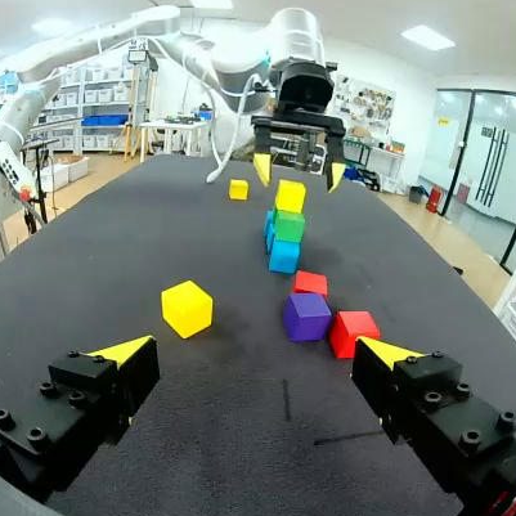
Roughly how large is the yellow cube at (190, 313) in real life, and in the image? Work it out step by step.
True span ≈ 4.3 cm
Opposite edges: (176, 284), (199, 332)
Span in pixels = √((199 − 176)² + (332 − 284)²) = 53 px
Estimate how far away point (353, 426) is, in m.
0.152
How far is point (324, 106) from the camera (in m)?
0.332
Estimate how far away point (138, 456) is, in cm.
11.0
